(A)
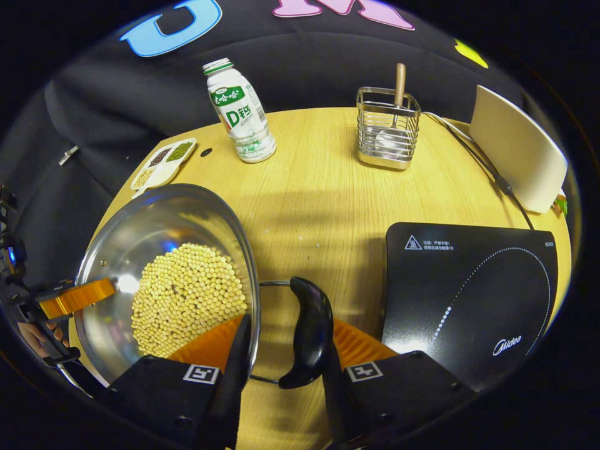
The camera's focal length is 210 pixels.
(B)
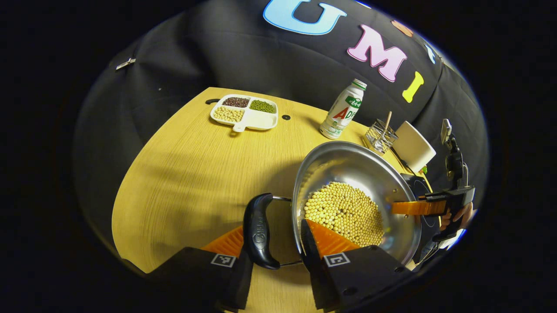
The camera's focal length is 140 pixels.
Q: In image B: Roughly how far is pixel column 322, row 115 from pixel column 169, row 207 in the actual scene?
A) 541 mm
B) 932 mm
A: A)
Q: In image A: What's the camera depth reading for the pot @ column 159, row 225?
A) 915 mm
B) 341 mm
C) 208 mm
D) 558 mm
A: C)
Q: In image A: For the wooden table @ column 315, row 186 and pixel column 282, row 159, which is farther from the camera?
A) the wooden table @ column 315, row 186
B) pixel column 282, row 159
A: B)
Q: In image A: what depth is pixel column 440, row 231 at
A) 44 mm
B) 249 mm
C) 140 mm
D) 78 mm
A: C)
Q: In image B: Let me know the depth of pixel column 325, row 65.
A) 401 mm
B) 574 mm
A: A)
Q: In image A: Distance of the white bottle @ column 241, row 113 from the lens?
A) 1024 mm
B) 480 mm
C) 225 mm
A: C)
